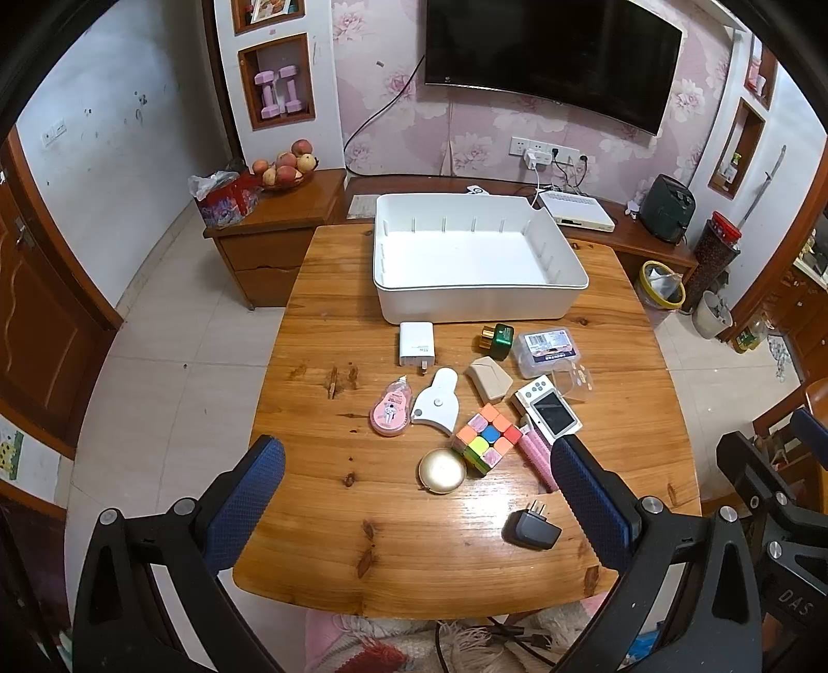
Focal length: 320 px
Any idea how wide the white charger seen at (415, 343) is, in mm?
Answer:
I'd estimate 46 millimetres.
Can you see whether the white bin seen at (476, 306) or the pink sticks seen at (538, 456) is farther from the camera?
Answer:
The white bin, I'd say.
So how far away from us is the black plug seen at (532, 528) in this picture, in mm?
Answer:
Close to 286 millimetres.
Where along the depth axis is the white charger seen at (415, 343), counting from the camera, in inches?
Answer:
The camera is 16.2 inches from the white charger seen at (415, 343).
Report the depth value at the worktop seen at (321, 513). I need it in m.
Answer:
0.314 metres from the camera.
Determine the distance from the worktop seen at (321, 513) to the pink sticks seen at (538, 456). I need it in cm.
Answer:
roughly 25.8 centimetres
